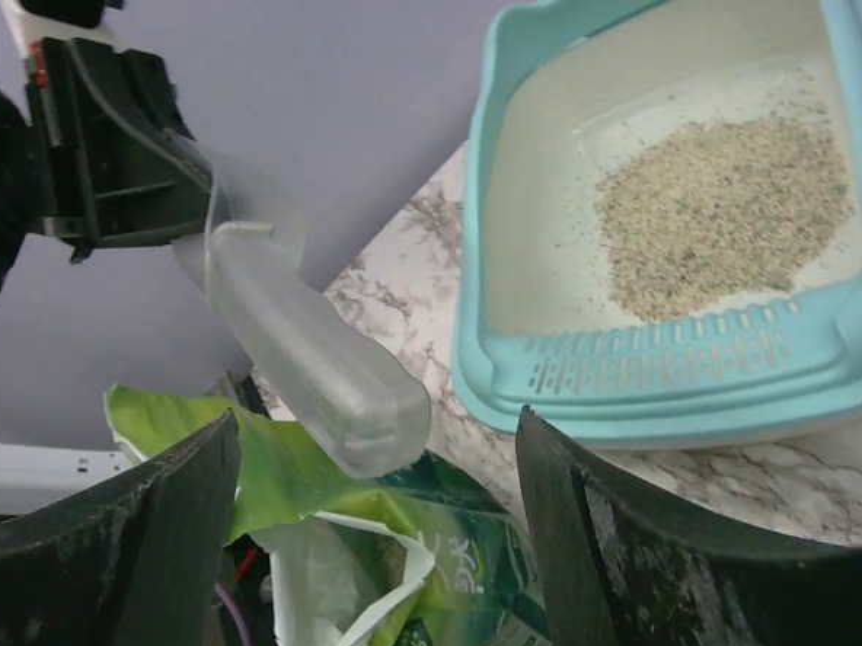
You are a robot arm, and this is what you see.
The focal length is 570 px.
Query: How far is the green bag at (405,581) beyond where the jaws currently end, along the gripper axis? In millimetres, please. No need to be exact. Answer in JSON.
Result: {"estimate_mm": 20}
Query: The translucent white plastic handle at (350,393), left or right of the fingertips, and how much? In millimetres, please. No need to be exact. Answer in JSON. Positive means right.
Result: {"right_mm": -5}
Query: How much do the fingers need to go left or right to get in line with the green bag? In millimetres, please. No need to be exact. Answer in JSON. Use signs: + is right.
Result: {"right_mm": 8}
